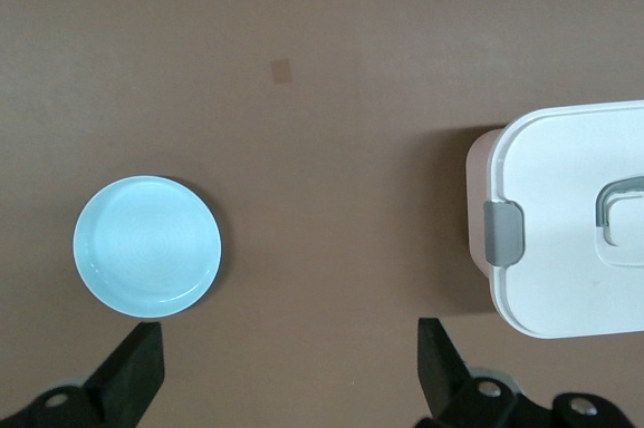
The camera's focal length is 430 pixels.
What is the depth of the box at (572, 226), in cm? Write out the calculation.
True size ≈ 23.1 cm
Endpoints: (569, 107), (576, 336)
Apparent size = √((576 − 569)² + (336 − 107)²) = 229 px
Distance from the camera = focal length × true size / apparent size = 430 × 23.1 / 229 = 43.4 cm
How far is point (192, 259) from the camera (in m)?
0.567
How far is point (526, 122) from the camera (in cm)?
42.0
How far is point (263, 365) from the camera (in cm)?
58.8
